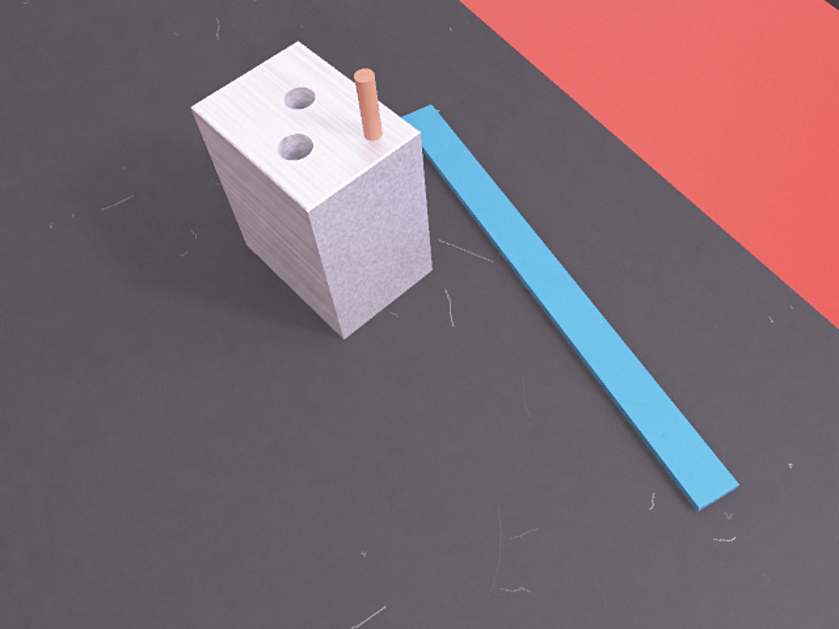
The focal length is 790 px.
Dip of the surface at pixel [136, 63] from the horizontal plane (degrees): 0
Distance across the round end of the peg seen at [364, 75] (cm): 0.6
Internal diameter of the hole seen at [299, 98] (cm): 1.0
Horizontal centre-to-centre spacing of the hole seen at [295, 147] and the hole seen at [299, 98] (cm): 2.2
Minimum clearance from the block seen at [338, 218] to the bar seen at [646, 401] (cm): 2.7
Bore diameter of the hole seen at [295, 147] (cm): 1.1
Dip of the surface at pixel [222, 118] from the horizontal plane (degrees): 0
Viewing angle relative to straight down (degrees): 33
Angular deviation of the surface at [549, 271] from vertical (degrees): 90
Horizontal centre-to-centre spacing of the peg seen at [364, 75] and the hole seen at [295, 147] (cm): 2.4
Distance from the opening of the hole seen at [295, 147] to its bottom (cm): 1.0
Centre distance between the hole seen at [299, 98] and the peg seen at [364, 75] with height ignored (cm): 3.0
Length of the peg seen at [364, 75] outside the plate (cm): 2.3
